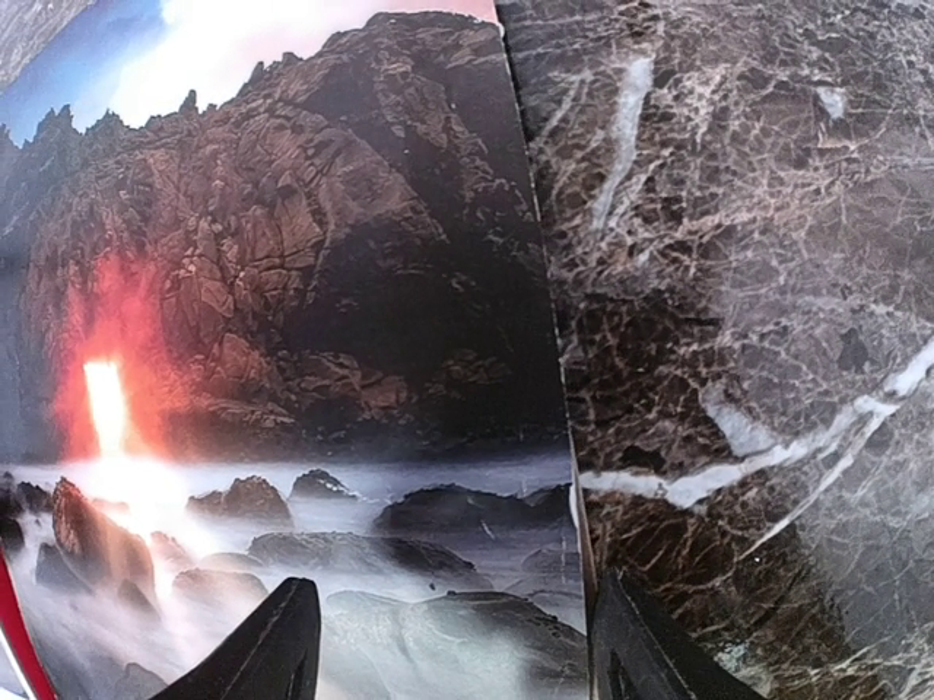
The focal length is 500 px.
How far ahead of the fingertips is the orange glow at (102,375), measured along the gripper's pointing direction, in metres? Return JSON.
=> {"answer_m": 0.058}
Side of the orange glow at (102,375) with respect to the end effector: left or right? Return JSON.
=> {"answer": "left"}
